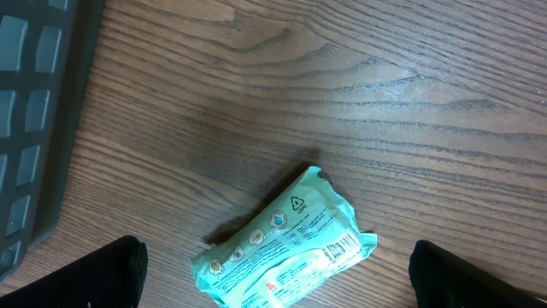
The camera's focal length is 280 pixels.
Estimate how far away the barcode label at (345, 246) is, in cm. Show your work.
Real size ≈ 2.4 cm
Edge pixels: (328, 257), (356, 240)
Apparent size = sqrt((356 - 328)^2 + (257 - 240)^2) = 33 px
Distance from the camera = focal length * real size / apparent size = 280 * 2.4 / 33 = 20.4 cm
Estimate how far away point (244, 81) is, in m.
0.20
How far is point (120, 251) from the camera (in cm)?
8.4
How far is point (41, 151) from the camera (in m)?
0.18
